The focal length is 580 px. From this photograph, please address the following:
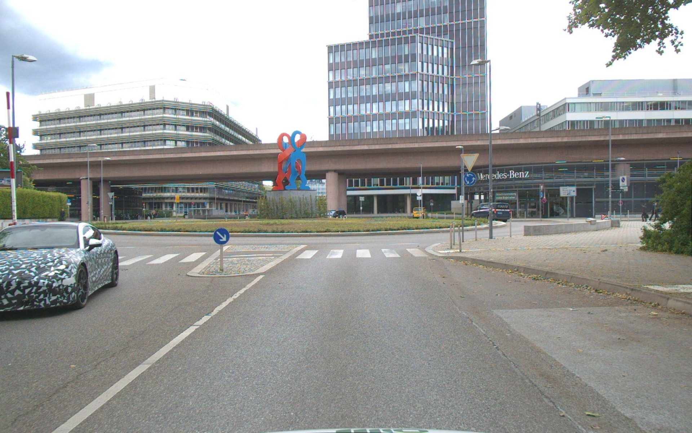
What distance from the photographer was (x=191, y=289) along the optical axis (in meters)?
11.6

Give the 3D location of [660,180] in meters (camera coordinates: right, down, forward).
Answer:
(10.06, -0.99, 18.93)

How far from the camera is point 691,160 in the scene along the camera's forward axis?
1797cm

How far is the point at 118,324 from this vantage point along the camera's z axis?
805cm

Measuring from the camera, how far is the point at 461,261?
17385mm

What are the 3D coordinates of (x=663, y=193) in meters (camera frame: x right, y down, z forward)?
(9.48, -0.55, 17.71)

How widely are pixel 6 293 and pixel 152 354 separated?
426 cm

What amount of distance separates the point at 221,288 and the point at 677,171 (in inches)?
558

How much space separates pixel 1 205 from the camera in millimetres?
67172

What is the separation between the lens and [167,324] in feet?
25.7

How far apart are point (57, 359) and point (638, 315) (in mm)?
7530

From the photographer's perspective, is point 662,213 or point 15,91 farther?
point 15,91

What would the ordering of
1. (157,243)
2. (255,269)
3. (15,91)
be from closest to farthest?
(255,269), (15,91), (157,243)

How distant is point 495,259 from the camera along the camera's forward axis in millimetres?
15783

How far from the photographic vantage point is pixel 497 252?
761 inches

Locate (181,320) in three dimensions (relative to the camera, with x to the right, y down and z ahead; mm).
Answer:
(-2360, 1426, 8061)

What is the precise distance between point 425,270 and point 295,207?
35.1 m

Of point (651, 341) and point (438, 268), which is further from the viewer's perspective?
point (438, 268)

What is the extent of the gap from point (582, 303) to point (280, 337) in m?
5.11

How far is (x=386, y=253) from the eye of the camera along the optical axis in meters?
21.2

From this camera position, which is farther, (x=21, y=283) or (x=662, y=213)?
(x=662, y=213)

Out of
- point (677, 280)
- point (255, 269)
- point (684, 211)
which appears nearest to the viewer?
point (677, 280)

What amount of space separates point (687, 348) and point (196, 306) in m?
6.90
